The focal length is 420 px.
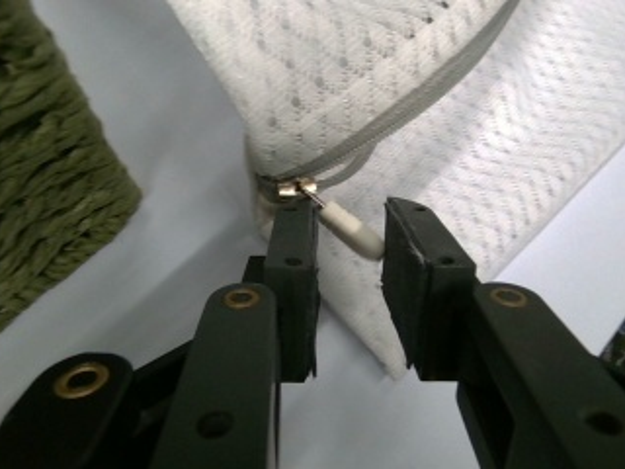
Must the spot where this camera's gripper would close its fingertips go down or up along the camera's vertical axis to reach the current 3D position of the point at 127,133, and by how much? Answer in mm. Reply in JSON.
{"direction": "up", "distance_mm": 37}

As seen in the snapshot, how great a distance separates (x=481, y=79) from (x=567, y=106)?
0.036 metres

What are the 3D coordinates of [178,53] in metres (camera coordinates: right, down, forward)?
(-0.043, -0.058, 0.136)

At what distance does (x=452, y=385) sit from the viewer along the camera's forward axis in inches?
5.04

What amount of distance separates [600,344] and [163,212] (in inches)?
5.82

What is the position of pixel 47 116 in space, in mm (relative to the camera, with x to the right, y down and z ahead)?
(-41, -18, 66)

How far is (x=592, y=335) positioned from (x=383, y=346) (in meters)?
0.074

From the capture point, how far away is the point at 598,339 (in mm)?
139

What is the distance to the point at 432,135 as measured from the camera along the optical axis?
0.143 m

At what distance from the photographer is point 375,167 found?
0.426ft

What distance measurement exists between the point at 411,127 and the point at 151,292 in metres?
0.097

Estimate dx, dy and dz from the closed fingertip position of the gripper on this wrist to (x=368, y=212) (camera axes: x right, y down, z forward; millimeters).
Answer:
(4, -13, 13)

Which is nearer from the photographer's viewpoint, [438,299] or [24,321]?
[438,299]

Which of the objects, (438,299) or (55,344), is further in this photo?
(55,344)

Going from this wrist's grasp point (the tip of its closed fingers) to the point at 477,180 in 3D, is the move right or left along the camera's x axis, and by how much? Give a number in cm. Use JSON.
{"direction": "right", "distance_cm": 4.4}

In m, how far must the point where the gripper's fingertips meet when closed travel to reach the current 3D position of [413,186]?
0.039

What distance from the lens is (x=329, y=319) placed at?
0.127 metres

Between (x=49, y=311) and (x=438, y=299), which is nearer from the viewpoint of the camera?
(x=438, y=299)

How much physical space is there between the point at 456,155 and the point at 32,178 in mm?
122

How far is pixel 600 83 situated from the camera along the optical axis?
0.521 feet

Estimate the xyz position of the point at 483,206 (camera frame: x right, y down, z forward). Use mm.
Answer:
(58, -10, 142)

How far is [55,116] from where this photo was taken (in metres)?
0.067

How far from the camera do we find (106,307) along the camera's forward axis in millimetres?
118

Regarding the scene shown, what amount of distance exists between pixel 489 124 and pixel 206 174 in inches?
3.93

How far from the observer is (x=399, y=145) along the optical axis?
14.0 cm
